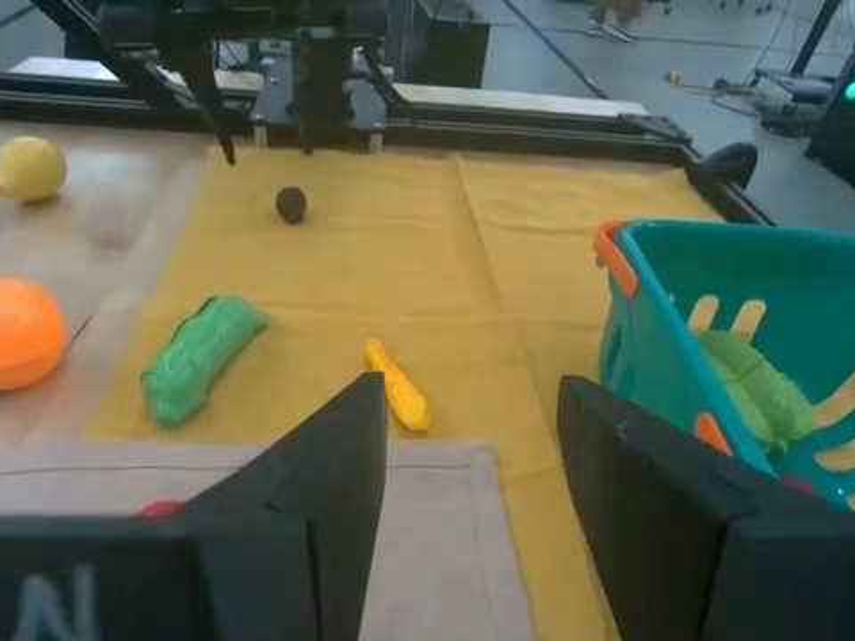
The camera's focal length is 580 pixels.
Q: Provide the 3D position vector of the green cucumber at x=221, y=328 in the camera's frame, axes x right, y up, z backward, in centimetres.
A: (-9.8, -0.6, -30.1)
